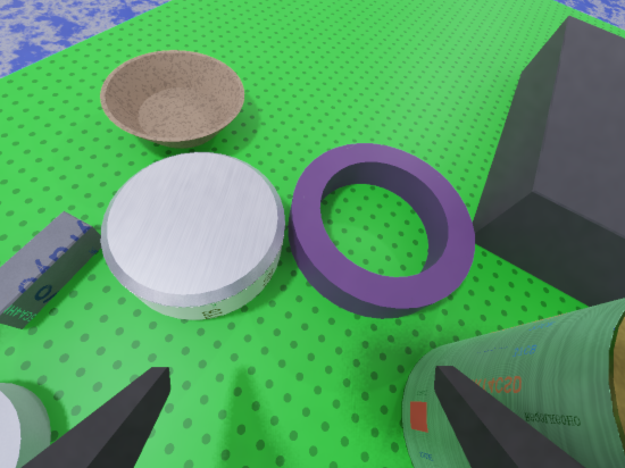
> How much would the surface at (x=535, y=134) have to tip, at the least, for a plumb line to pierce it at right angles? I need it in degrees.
90 deg
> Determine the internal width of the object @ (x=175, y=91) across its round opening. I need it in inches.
3.2 inches
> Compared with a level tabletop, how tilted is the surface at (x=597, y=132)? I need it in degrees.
0 deg
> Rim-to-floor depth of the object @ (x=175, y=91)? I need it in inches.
0.7 inches
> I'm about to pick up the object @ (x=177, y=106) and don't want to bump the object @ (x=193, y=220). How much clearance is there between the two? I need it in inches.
0.6 inches
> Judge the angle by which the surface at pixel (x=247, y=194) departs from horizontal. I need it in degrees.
0 deg
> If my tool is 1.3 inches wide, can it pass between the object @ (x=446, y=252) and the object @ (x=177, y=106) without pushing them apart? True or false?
true
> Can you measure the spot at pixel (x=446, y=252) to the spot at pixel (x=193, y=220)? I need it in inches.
5.3 inches
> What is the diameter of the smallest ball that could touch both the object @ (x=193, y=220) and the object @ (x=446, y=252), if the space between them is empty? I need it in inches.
0.2 inches
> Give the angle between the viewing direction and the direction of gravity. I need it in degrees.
28 deg
